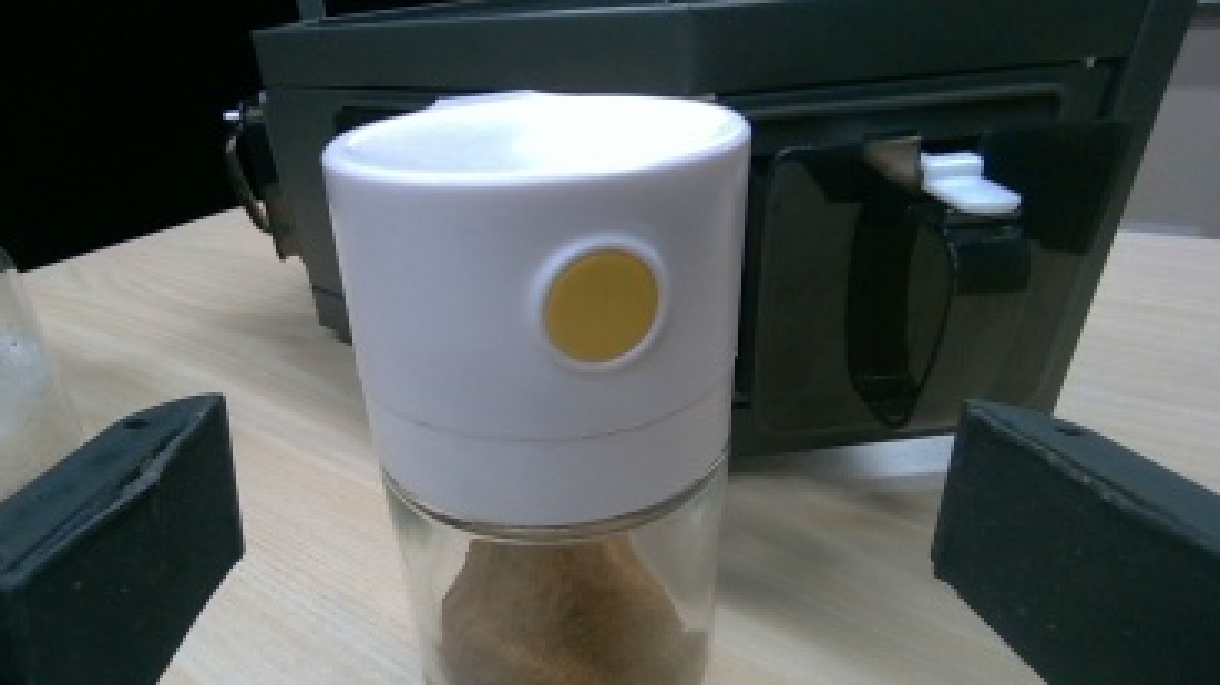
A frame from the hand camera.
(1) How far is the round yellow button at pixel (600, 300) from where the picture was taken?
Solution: Depth: 3.3 in.
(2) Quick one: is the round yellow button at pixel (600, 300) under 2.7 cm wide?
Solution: yes
